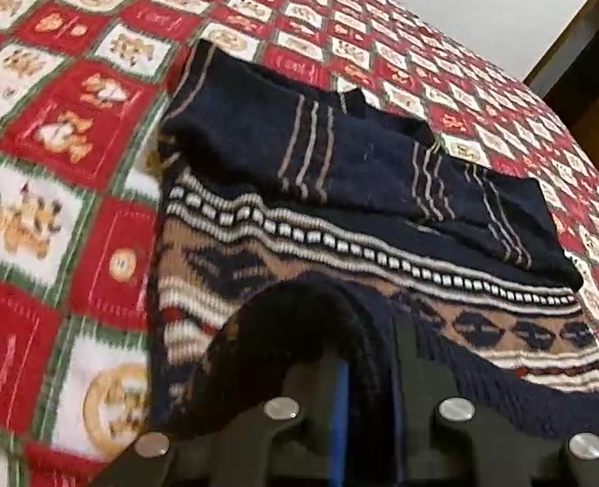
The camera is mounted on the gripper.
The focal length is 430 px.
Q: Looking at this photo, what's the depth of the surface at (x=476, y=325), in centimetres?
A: The camera is 33.7 cm from the surface at (x=476, y=325).
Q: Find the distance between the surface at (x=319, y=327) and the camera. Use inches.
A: Roughly 4.4 in from the viewpoint.
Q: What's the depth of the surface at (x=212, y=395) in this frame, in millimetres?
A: 130 mm.
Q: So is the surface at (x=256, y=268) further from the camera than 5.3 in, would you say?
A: Yes.
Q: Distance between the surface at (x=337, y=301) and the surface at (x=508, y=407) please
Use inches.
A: 2.5 in
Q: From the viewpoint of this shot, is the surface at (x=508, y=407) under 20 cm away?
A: Yes.
